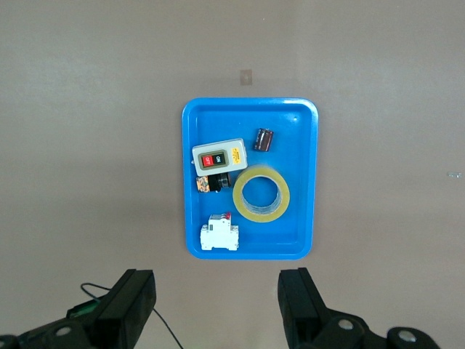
Prompt: If a slot were just wide enough for the blue tray near (212, 120) to pass through, could the tape pass through it too?
[A] yes
[B] no
Response: [A] yes

Prompt: The blue tray near (212, 120) is bigger than the tape in real life: true or false?
[A] true
[B] false
Response: [A] true

